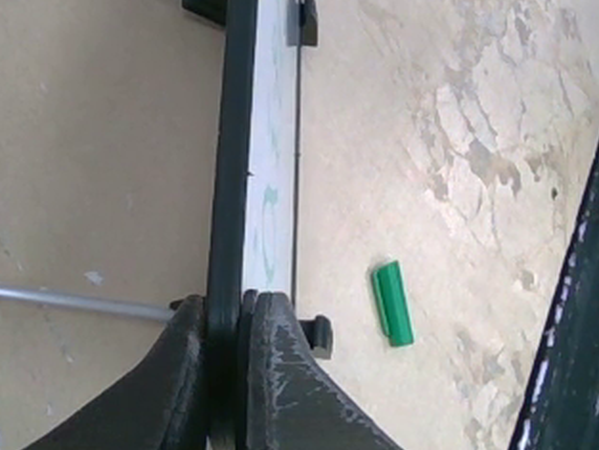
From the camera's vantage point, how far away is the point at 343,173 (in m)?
0.42

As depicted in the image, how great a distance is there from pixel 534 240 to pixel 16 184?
316mm

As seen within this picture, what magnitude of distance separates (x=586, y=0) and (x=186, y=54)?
38.6cm

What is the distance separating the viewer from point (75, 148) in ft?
1.10

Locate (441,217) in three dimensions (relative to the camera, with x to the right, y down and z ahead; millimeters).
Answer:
(78, -5, 459)

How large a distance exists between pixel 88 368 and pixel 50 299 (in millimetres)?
30

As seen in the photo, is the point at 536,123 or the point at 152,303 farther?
the point at 536,123

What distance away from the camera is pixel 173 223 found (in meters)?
0.35

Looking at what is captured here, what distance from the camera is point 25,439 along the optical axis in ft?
0.96

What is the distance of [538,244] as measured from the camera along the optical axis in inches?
19.97

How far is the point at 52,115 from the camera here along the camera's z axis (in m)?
0.33

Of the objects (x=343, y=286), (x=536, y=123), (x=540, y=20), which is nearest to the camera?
(x=343, y=286)

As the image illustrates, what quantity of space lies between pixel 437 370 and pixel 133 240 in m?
0.18

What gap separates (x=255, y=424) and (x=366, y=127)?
1.183ft

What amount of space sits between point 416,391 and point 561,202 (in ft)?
0.63

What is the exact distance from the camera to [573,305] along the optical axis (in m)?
0.50

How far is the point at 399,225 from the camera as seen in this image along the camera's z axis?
0.44 metres

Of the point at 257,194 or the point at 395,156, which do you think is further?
the point at 395,156

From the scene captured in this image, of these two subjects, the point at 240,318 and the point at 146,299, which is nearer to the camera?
the point at 240,318

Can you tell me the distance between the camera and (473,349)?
0.45 metres

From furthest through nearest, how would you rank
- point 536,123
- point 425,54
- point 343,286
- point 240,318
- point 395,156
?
point 536,123, point 425,54, point 395,156, point 343,286, point 240,318

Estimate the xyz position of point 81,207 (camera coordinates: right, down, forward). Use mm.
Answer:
(-88, -7, 329)

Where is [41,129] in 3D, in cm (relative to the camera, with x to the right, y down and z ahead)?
(-10.4, -3.9, 32.7)
